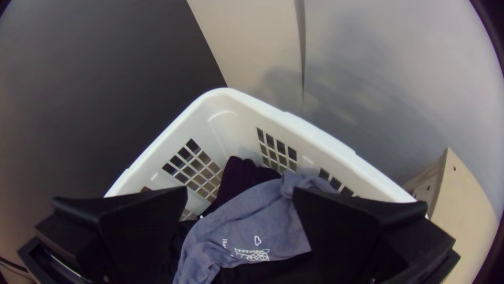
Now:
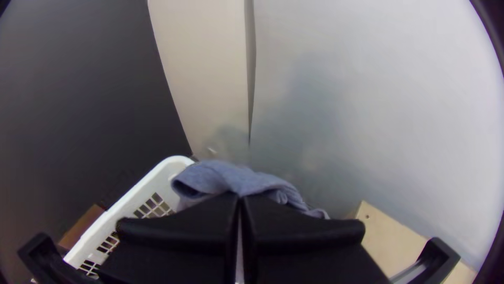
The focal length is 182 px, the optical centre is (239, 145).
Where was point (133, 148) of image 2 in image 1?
[171, 106]
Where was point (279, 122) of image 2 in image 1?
[339, 53]
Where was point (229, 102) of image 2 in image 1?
[275, 37]
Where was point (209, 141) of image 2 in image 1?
[255, 91]
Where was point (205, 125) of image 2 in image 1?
[250, 72]
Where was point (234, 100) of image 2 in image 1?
[282, 34]
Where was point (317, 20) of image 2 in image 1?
out of view
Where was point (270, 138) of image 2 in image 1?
[329, 75]
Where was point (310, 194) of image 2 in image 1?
[374, 146]
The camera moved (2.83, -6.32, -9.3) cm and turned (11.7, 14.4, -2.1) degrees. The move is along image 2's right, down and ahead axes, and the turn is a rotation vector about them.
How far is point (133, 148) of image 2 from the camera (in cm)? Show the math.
Same point in image 1: (171, 106)
Lens distortion: too large to triangulate
Depth by eye ≈ 86.4 cm
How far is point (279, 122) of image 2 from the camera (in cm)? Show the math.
Same point in image 1: (339, 53)
Lens distortion: too large to triangulate
Depth by eye ≈ 51.0 cm
